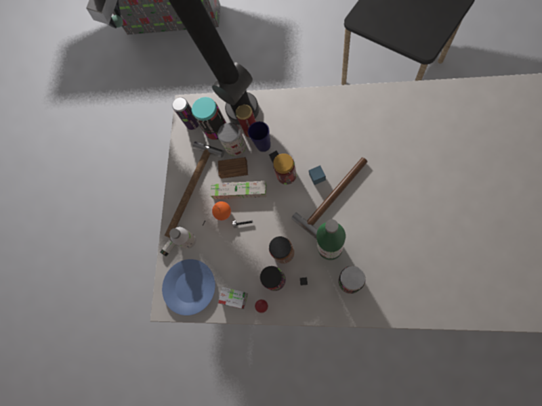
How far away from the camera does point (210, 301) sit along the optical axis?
44.70 inches

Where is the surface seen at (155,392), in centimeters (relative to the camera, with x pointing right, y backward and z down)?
(-54.6, -176.5, 89.9)

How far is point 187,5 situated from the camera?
884 millimetres

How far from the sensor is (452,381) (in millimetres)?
1611

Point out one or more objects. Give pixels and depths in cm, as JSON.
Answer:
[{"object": "jar", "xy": [281, 250], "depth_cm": 106.5}, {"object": "box", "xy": [233, 298], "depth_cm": 110.4}, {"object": "can", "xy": [232, 139], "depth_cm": 118.3}, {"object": "bottle", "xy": [182, 237], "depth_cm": 112.8}]

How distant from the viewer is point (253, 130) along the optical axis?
1216 millimetres

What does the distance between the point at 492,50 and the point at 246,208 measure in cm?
174.6

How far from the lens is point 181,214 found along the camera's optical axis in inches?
48.54

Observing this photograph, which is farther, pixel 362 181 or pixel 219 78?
pixel 362 181

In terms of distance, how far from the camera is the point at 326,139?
1.26 m

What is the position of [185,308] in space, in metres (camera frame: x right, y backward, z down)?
(-0.261, -1.147, 0.324)

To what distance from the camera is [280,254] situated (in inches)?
41.78

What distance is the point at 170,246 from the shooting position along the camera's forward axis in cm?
120.0

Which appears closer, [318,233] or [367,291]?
[318,233]

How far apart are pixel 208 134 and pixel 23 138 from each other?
65.68 inches

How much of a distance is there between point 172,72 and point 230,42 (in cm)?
40.2

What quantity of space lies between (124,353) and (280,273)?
3.983ft

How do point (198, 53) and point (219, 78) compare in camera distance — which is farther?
point (198, 53)
